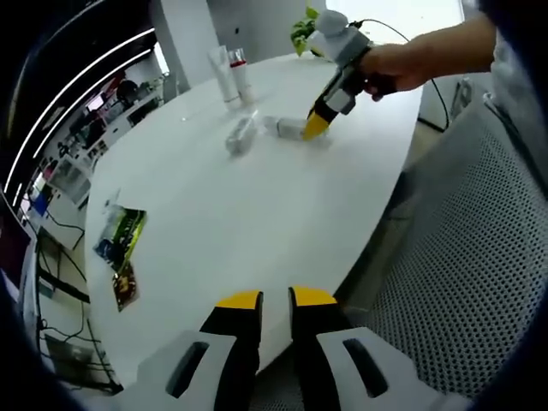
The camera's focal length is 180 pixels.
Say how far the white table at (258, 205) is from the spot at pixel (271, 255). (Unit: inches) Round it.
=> Roughly 3 inches
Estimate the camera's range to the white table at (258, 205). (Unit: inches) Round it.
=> Roughly 9 inches
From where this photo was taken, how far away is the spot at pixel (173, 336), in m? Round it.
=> Roughly 0.13 meters
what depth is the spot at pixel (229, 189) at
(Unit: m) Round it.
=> Roughly 0.25 meters
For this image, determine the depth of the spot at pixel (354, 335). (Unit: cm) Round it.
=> Roughly 5 centimeters
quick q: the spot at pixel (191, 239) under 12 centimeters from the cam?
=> No
